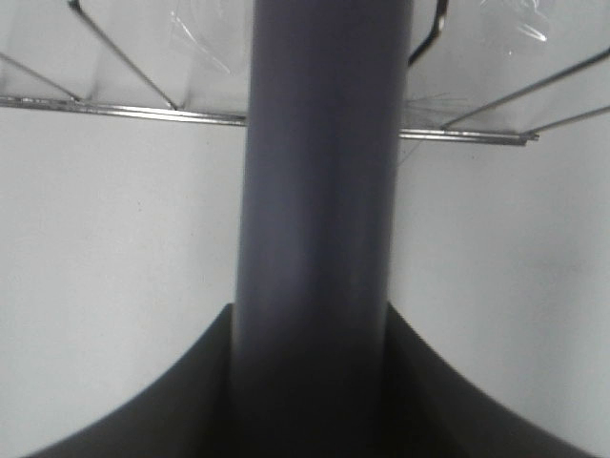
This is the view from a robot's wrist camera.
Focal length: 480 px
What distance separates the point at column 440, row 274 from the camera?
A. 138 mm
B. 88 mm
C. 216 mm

C

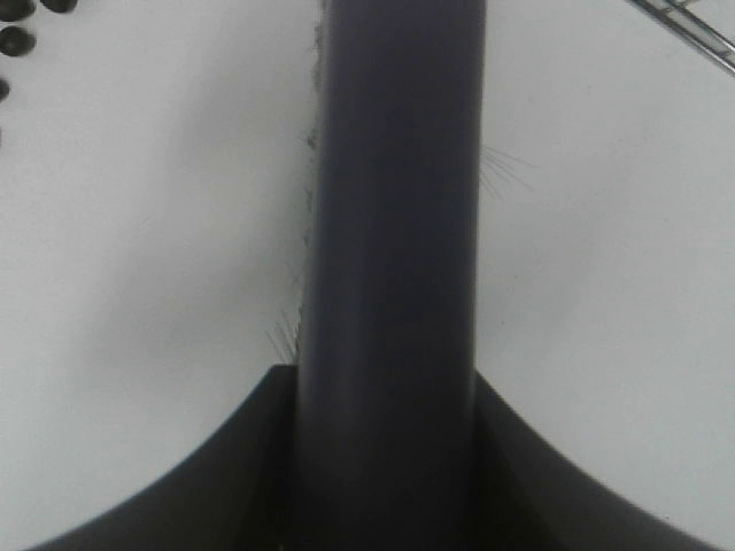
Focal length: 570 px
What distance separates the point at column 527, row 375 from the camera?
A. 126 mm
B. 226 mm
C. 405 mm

B

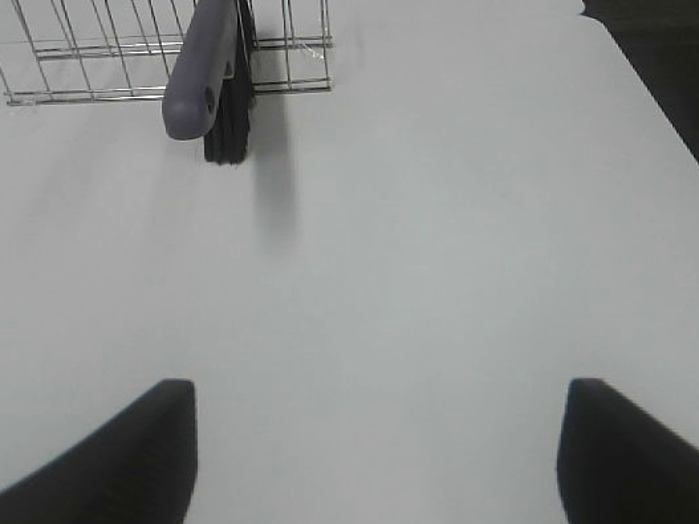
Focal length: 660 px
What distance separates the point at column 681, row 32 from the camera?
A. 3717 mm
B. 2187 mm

B

